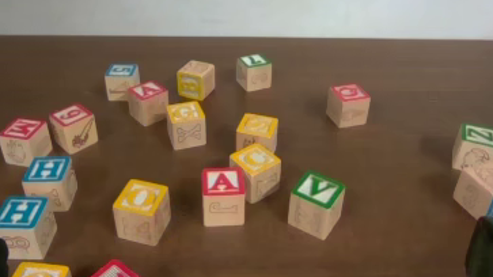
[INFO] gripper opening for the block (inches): 1.2
